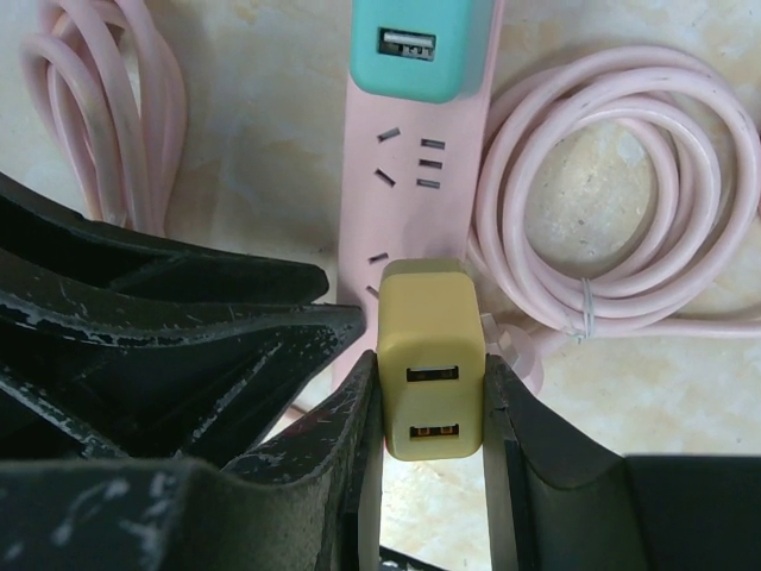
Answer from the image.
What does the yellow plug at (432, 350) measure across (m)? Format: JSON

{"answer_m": 0.025}

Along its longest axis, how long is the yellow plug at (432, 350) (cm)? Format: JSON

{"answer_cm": 5.4}

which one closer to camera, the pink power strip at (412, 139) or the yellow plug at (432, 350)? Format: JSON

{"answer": "yellow plug"}

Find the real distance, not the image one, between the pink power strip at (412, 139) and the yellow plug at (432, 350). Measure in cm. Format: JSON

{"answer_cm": 7.3}

